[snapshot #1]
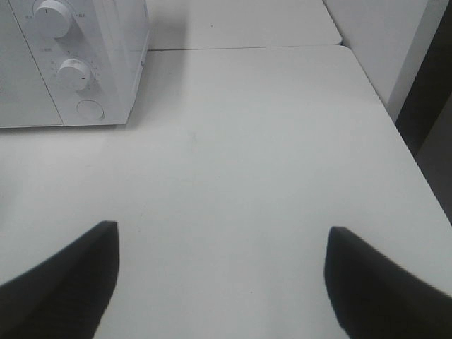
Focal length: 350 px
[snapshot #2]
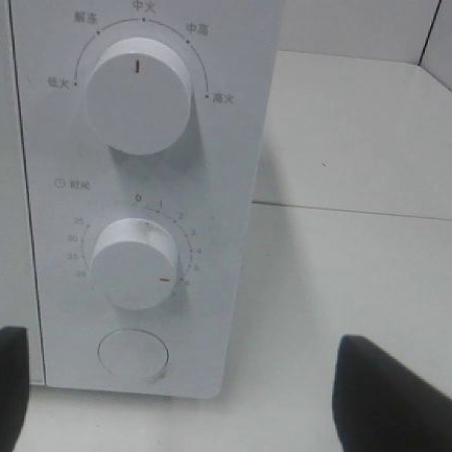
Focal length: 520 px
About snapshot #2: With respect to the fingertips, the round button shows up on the left side of the frame.
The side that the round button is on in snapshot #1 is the left.
